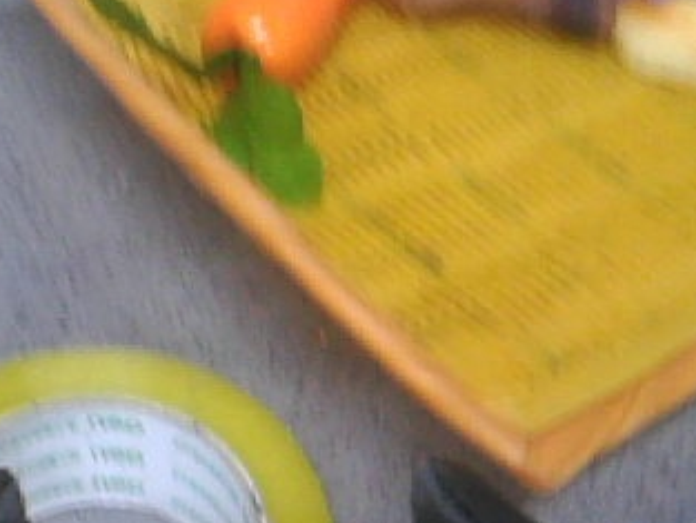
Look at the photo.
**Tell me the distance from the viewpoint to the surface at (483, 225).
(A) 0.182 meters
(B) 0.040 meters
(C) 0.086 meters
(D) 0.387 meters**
(D) 0.387 meters

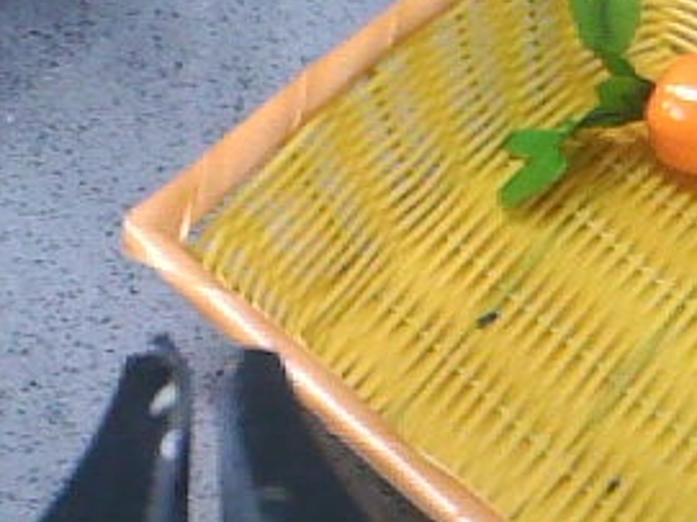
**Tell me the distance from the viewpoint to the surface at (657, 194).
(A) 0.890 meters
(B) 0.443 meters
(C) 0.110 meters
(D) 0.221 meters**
(B) 0.443 meters

